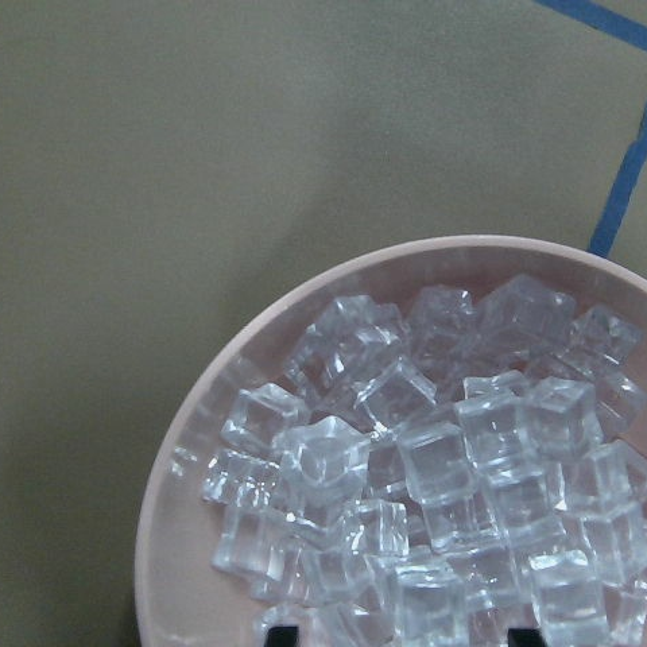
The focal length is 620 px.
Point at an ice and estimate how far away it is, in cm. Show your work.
Pixel: (264, 410)
Opposite edges: (249, 454), (282, 389)
Span in the image = sqrt((282 - 249)**2 + (454 - 389)**2) = 73 px
Physical span ~ 2.6 cm
Distance = focal length * physical span / span in the image = 620 * 2.6 / 73 = 22.1 cm
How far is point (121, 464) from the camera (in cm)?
27.6
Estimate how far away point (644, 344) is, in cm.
21.2
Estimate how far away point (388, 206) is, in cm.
27.8
